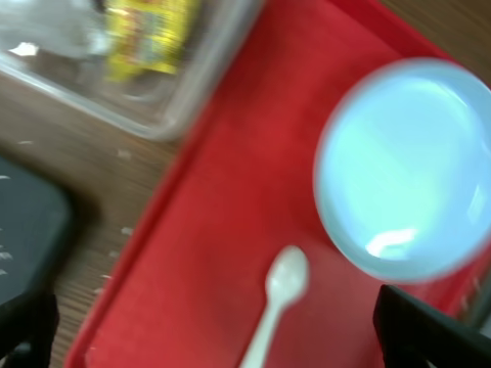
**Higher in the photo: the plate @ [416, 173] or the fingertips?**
the plate @ [416, 173]

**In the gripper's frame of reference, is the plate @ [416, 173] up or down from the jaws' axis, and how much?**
down by 5.1 cm

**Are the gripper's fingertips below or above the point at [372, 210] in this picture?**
below

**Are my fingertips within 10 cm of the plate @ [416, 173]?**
no

